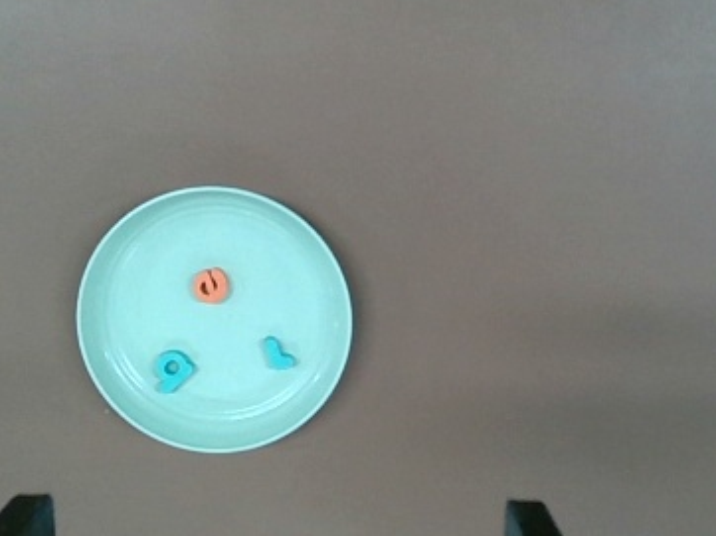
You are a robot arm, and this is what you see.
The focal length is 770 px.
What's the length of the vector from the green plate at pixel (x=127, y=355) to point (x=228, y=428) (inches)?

About 3.7 inches.

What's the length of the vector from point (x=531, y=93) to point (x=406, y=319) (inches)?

About 7.4 inches.

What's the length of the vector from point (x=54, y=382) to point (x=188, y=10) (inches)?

About 11.7 inches.

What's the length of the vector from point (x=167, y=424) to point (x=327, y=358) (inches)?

About 5.2 inches.

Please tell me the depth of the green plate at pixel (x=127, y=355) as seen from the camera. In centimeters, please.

About 57.1 centimeters.

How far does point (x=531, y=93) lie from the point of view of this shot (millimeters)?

About 549 millimeters.

